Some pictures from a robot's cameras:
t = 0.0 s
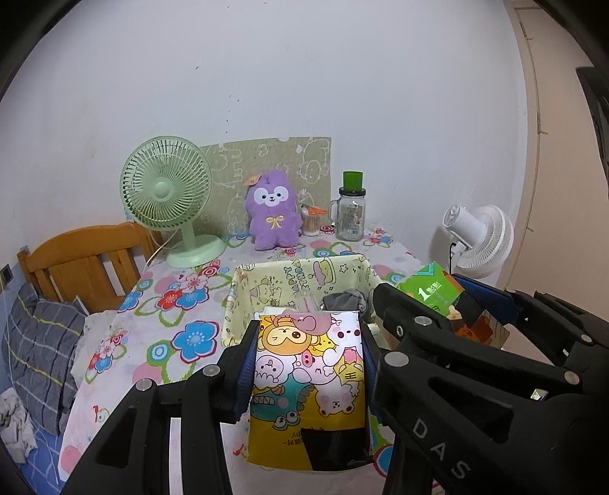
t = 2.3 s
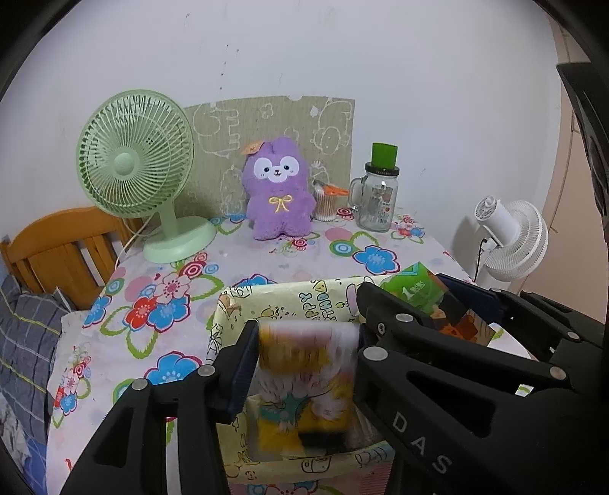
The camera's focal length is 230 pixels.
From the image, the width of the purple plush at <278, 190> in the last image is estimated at 126 mm.
